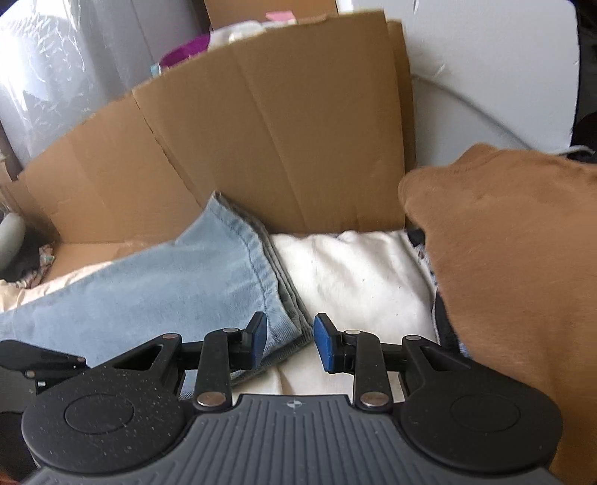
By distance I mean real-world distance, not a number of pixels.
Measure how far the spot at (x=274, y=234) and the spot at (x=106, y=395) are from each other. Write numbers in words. eleven inches
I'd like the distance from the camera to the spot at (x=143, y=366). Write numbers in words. three inches
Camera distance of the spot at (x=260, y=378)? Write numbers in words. eight inches
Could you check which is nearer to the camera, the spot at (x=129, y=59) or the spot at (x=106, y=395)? the spot at (x=106, y=395)
